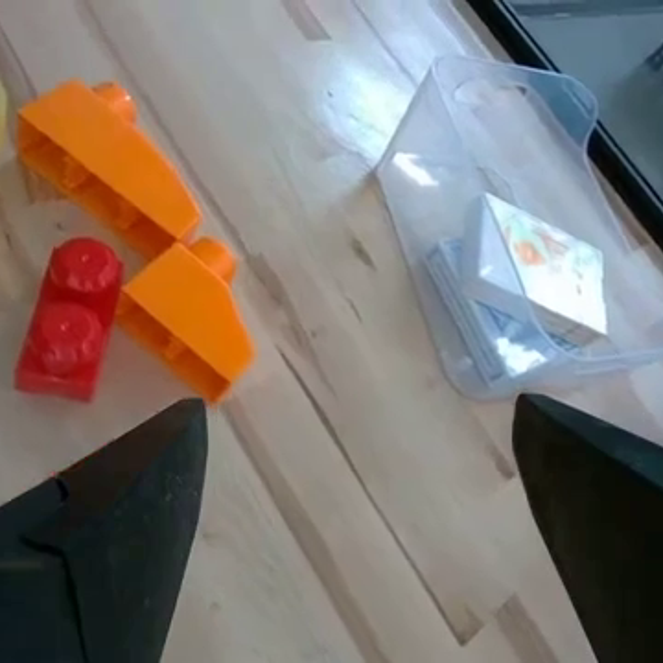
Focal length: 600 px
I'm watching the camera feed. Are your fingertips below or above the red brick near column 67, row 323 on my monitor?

In the image, the fingertips are below the red brick near column 67, row 323.

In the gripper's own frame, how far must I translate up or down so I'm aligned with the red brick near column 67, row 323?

It's 1.0 in down.

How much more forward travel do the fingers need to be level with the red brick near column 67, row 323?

Roughly 4.8 in.

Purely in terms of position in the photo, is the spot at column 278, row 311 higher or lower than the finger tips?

The spot at column 278, row 311 is higher in the photo.

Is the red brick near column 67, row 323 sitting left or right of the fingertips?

Hmm, left.

